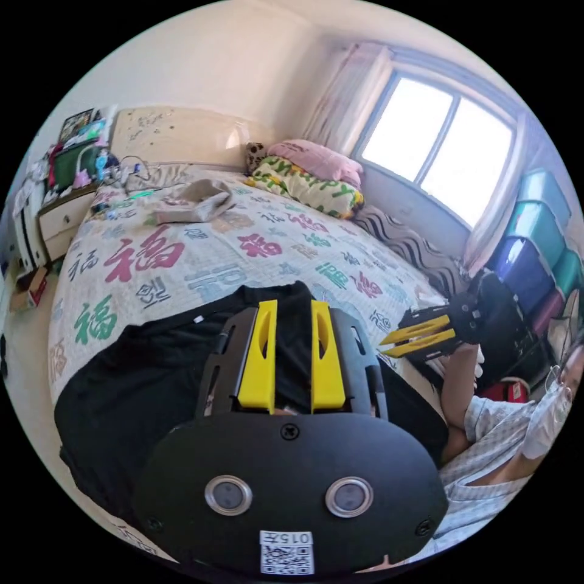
nearer the camera? the spot at pixel (432, 238) or the spot at pixel (163, 399)
Answer: The spot at pixel (163, 399).
whats closer to the camera the spot at pixel (398, 305) or the spot at pixel (188, 338)
Answer: The spot at pixel (188, 338).
distance camera the spot at pixel (290, 198)
(in inches)
Answer: 47.3 in.
